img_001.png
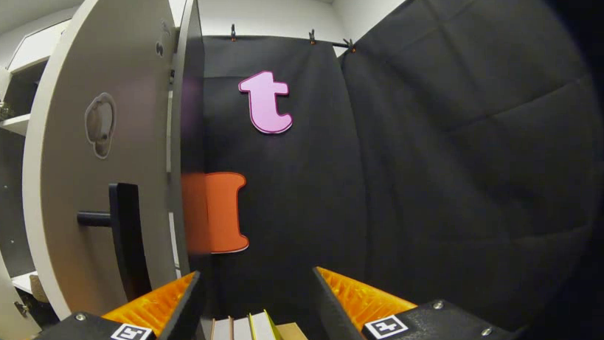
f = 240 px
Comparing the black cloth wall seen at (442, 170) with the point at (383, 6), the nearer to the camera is the black cloth wall seen at (442, 170).
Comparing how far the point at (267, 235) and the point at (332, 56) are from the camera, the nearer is the point at (267, 235).
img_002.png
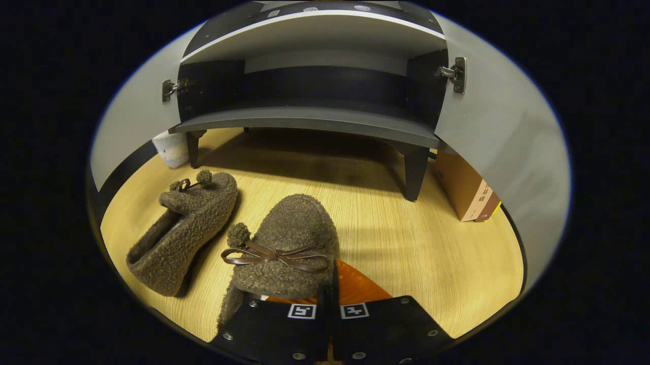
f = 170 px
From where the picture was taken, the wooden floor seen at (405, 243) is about 7 in away.
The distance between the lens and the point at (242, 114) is 8 in.
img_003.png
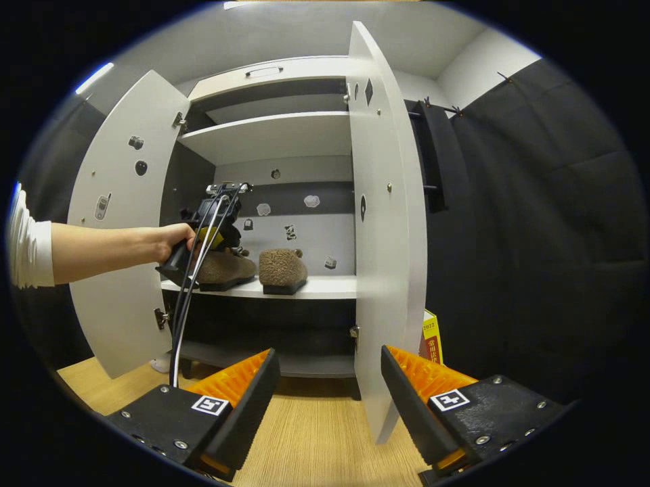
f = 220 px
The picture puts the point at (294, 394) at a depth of 16 in.
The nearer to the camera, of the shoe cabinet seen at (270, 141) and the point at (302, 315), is the shoe cabinet seen at (270, 141).
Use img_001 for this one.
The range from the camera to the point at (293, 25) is 56 in.
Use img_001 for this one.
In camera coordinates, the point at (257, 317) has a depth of 19 in.
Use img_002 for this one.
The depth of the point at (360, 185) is 11 in.
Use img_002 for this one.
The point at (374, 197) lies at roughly 10 in from the camera.
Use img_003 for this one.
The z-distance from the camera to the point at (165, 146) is 15 in.
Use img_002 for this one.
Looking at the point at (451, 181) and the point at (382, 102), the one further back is the point at (382, 102).
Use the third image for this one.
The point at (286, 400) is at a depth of 15 in.
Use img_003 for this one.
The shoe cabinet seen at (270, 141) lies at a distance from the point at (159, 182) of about 14 in.
